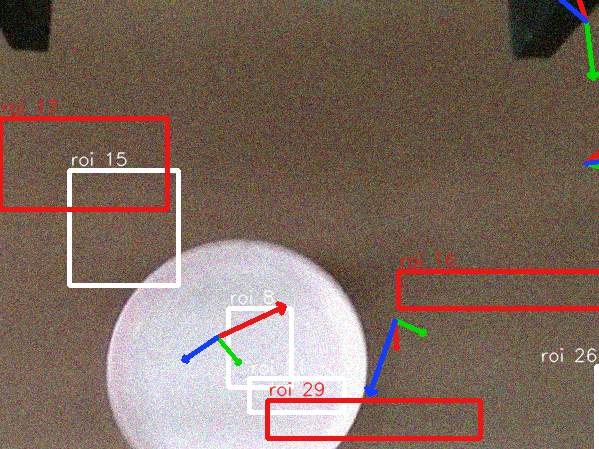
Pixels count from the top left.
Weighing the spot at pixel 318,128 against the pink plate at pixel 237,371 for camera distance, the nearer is the pink plate at pixel 237,371.
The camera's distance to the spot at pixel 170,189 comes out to 24.6 inches.
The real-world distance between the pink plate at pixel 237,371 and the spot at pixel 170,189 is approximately 6.2 inches.
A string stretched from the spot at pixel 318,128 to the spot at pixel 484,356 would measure 8.8 inches.
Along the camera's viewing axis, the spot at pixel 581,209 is 24.8 inches out.
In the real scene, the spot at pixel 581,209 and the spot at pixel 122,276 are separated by 14.1 inches, point to point.
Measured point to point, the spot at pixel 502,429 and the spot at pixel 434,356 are 2.7 inches apart.
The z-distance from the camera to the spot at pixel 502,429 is 22.0 inches.
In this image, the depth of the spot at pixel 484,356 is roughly 22.8 inches.
